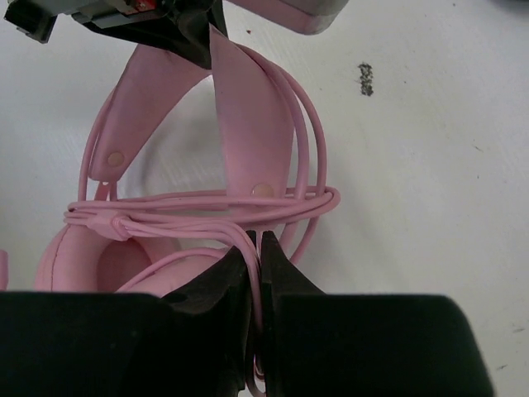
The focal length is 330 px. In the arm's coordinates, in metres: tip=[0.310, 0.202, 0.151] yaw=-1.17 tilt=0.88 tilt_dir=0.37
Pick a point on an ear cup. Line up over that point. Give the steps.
Ear cup: pixel (83, 260)
Where the gripper would land: (261, 219)
Error right in the image ≈ -0.101 m
Error up in the image ≈ -0.018 m
Image right, in the arm's axes = (cos(yaw), sin(yaw)) = (cos(-1.17), sin(-1.17)) = (0.390, -0.921)
Image up, in the arm's axes = (-sin(yaw), cos(yaw)) = (0.921, 0.390)
Move = error right * image right + error up * image up = -0.101 * (0.390, -0.921) + (-0.018) * (0.921, 0.390) = (-0.056, 0.086) m
Target = tip + move = (0.310, 0.202) + (-0.056, 0.086) = (0.254, 0.288) m
Distance to move = sqrt((-0.056)^2 + 0.086^2) = 0.103 m
Lined up to begin with (within 0.02 m)? 0.103 >= 0.02, so no
